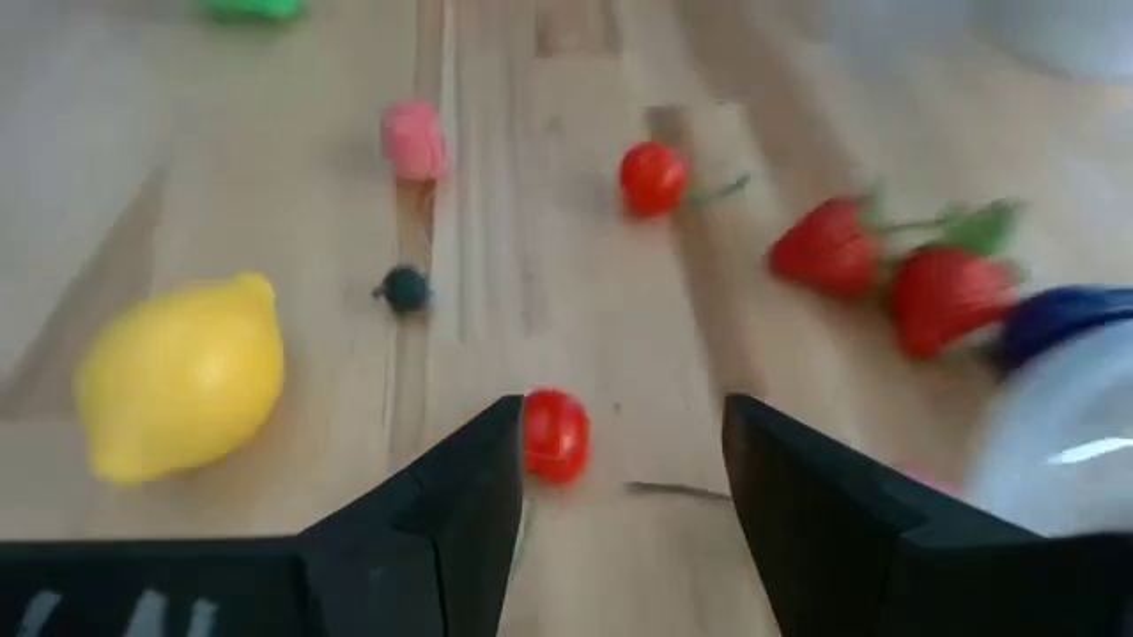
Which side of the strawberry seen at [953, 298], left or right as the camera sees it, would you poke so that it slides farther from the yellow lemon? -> Left.
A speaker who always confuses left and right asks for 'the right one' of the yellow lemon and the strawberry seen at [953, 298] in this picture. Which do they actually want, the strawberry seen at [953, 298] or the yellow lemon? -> The yellow lemon.
